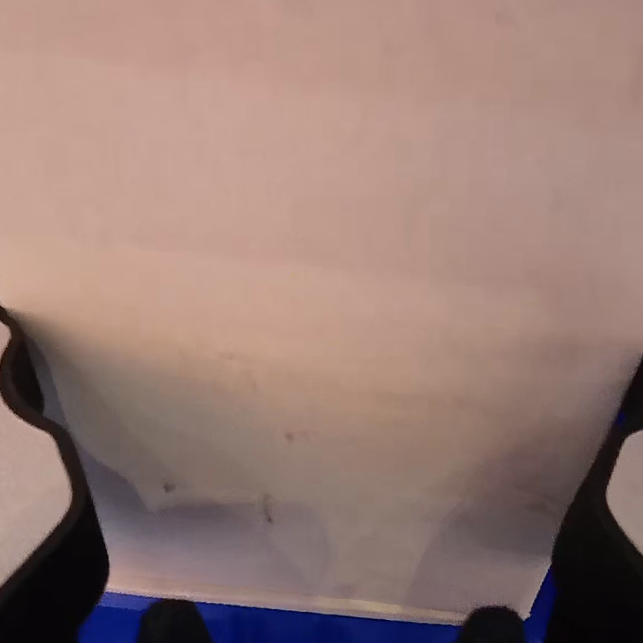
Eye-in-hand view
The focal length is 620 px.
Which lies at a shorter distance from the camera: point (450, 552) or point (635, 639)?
point (635, 639)
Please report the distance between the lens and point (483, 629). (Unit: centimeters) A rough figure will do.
~6 cm
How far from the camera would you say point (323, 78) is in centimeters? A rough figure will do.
~7 cm
